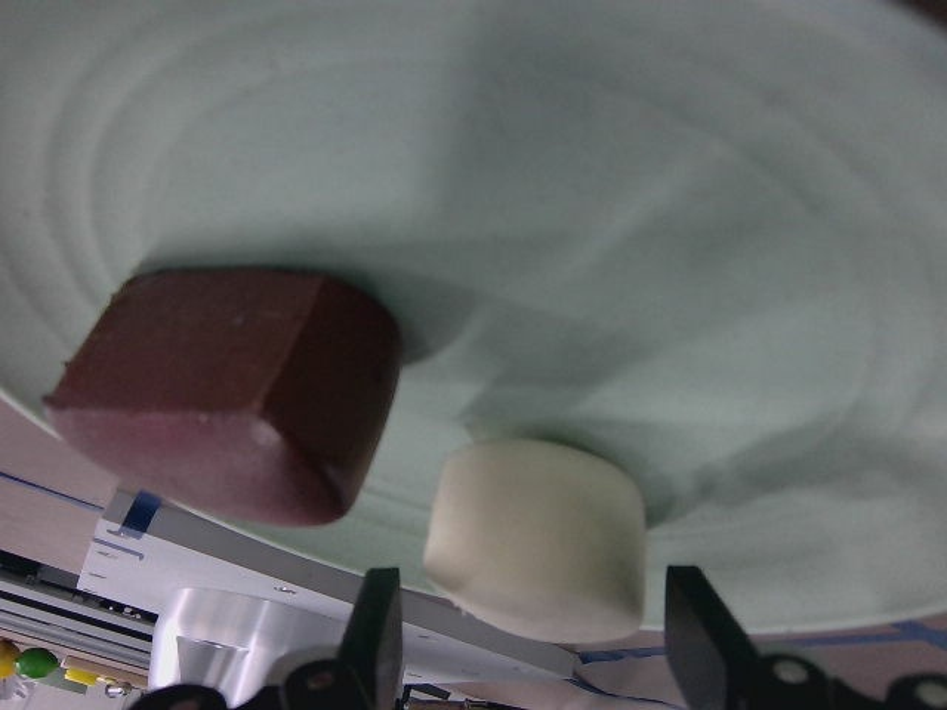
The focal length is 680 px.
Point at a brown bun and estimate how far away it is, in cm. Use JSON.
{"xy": [238, 391], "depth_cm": 10.2}
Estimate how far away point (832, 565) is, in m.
0.150
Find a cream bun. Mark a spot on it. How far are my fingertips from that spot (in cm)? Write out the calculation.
Where the fingertips would meet: pixel (530, 603), depth ≈ 16.0 cm
Cream bun: pixel (540, 540), depth ≈ 14.0 cm
Ahead = object depth - fingertip depth = 14.0 - 16.0 = -2.0 cm
Right of the fingertips ≈ 0.1 cm
Down from the fingertips ≈ -2.0 cm
Straight-line distance = √(ahead² + right² + down²) = √((-2.0)² + 0.1² + (-2.0)²) = 2.8 cm
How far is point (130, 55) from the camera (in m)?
0.087
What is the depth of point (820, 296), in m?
0.101
